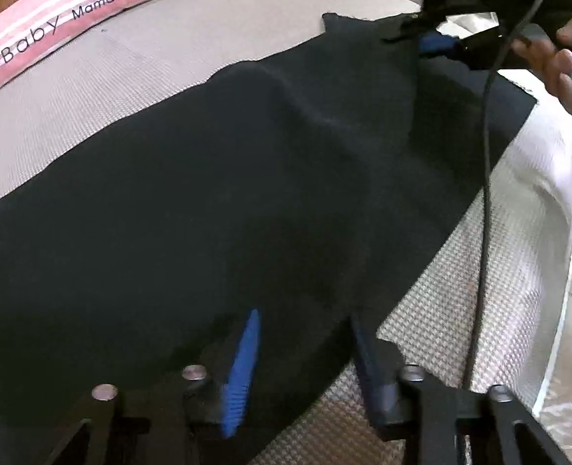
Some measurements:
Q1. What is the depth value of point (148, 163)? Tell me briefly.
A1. Looks like 167 mm.

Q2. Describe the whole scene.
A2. A large piece of black fabric is spread over a pale, textured cover, with a pink and white item bearing printed letters at the top left. Dark gripper fingers, with a blue strip on the left one, reach in from the bottom. At the top right, a hand holds a dark device over the fabric, and a dark cable hangs down the right side.

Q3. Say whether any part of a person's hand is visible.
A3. Yes, part of a hand shows at the top right.

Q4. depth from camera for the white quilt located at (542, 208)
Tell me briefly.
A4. Roughly 168 mm from the viewpoint.

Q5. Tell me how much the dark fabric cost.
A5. Can't tell from the photo.

